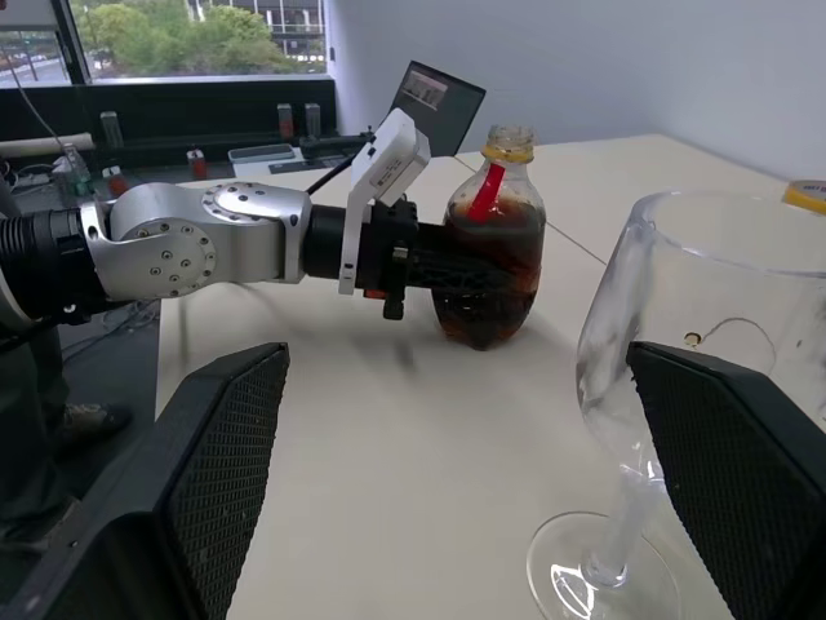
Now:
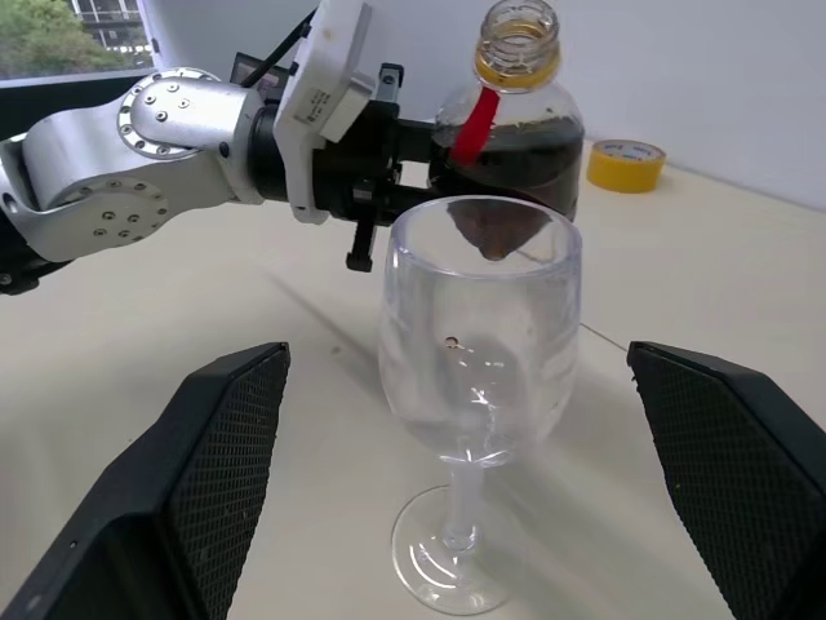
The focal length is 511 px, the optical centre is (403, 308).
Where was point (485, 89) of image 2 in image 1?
moved
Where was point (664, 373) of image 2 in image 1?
on the gripper
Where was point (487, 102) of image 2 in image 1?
moved
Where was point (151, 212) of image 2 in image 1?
moved
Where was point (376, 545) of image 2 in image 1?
[509, 553]
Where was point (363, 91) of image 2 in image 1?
moved
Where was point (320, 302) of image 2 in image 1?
hidden
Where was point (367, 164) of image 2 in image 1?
moved
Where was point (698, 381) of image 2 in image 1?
on the gripper
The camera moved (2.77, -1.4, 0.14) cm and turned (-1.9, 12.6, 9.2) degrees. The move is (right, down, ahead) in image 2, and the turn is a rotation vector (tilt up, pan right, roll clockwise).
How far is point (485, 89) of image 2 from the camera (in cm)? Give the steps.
Match in image 1: it moved, so can't triangulate
Estimated depth ~ 20.9 cm
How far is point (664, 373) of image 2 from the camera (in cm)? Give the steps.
Match in image 1: it moves with the camera, so can't triangulate
Estimated depth ~ 9.0 cm
